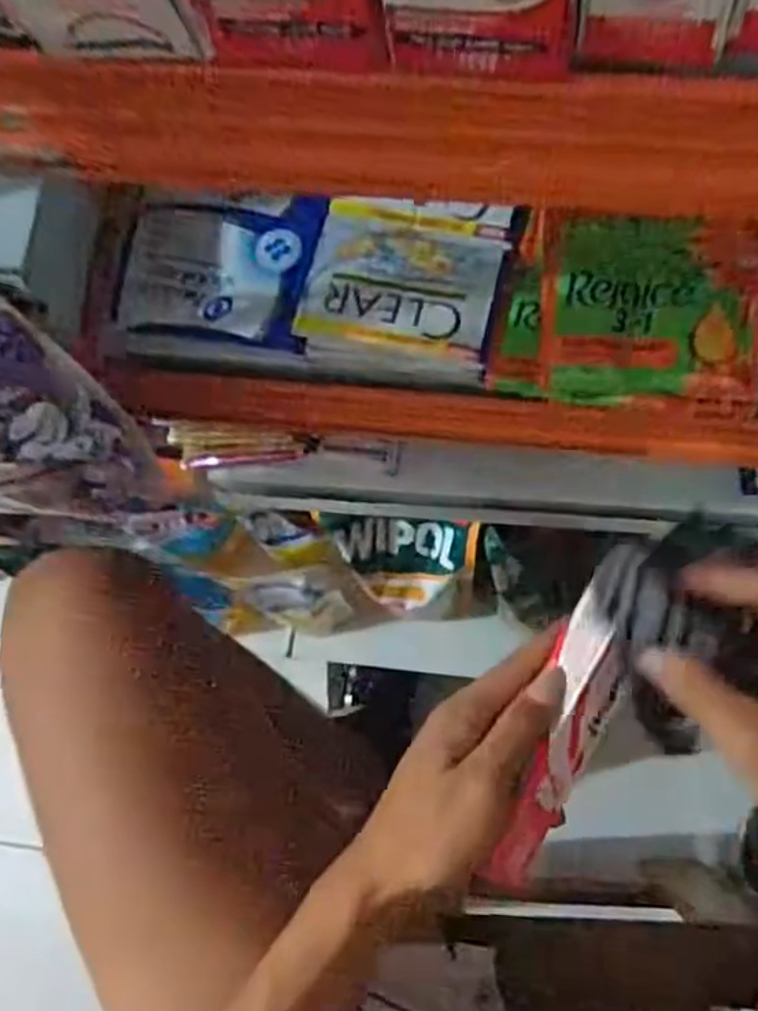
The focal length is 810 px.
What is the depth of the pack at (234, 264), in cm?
39.4
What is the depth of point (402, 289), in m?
0.372
